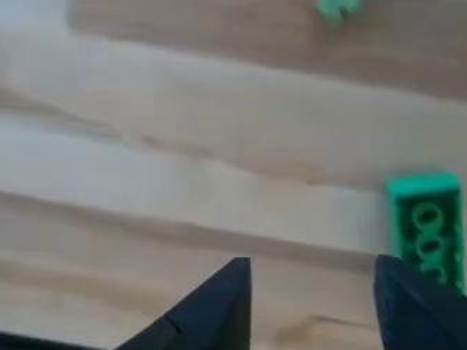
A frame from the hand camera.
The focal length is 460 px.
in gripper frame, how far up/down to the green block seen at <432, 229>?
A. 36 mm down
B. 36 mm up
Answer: A.
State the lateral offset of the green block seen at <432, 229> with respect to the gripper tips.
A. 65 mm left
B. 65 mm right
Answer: B.
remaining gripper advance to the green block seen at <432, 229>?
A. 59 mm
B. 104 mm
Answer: B.
